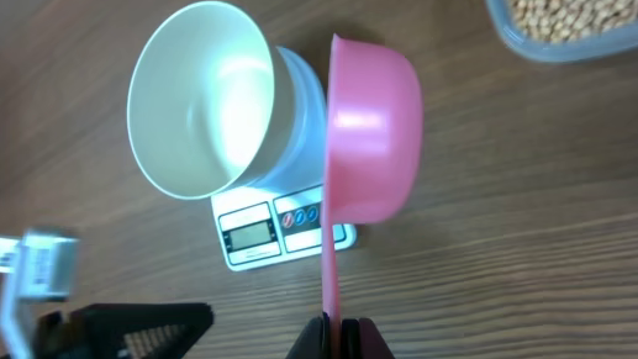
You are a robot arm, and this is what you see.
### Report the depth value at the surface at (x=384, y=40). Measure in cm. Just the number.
37.2

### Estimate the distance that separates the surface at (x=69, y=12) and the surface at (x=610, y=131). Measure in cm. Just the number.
72.6

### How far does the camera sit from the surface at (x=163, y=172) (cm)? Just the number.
37.7

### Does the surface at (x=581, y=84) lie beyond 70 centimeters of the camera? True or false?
False.

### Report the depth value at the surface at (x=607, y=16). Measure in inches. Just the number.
9.2

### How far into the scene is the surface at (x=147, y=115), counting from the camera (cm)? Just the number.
39.3

